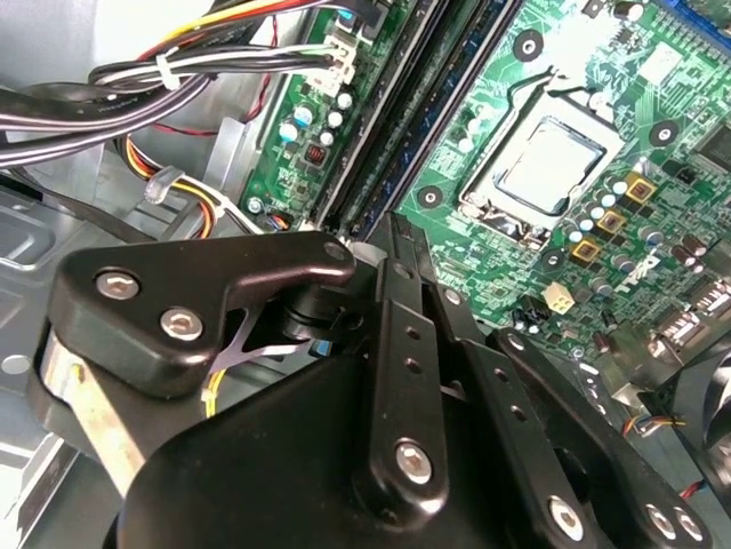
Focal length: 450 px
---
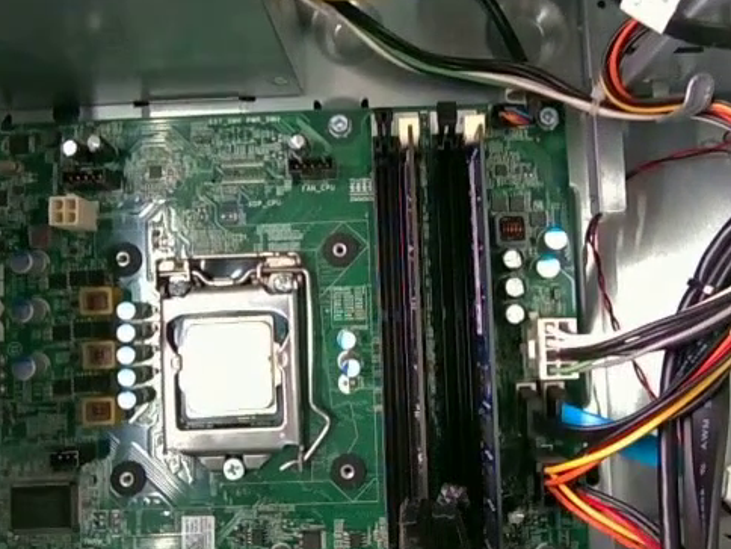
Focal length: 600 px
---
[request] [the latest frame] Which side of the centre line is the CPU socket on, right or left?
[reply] Left.
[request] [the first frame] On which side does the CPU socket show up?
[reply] Right.
